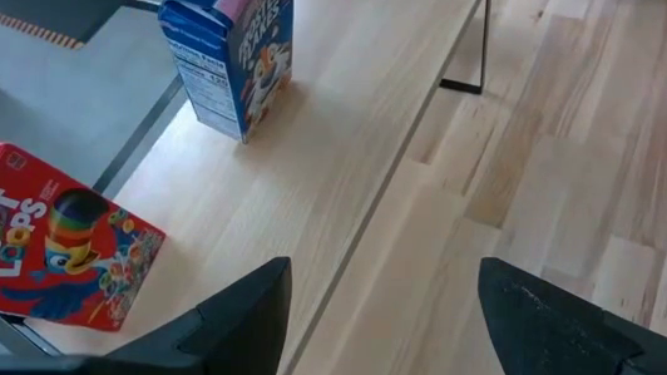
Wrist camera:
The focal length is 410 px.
Considering only the image's vertical axis, to reach the blue cereal box at (223, 14), which way does the red box at (54, 252) need to move? Up
Toward which side of the frame must the red box at (54, 252) be moved to get to the blue cereal box at (223, 14)? Say left or right. Right
